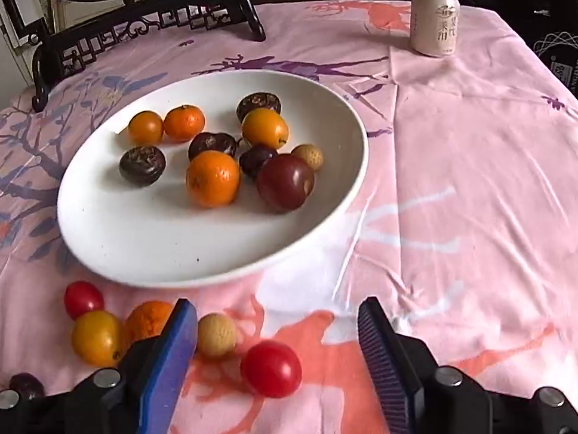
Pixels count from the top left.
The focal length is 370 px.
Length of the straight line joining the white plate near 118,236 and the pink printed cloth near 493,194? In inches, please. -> 11.6in.
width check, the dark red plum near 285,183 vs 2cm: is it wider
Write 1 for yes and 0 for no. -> 1
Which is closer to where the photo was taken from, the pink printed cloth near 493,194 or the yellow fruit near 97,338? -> The yellow fruit.
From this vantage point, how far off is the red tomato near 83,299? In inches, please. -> 8.4in.
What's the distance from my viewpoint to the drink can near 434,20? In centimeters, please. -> 38.3cm.
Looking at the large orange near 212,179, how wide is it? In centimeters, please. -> 4.0cm.
